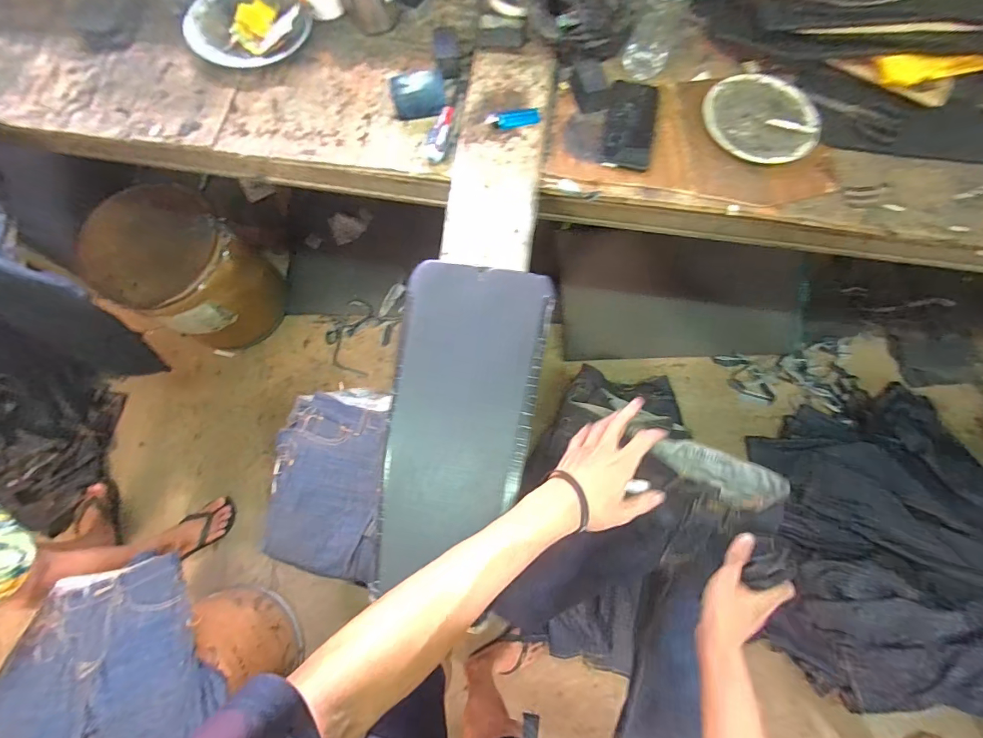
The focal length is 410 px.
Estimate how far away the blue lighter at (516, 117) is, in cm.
64.6
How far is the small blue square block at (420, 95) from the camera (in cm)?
65.0
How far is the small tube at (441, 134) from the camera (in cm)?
64.3
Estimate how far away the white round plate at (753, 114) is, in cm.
66.3
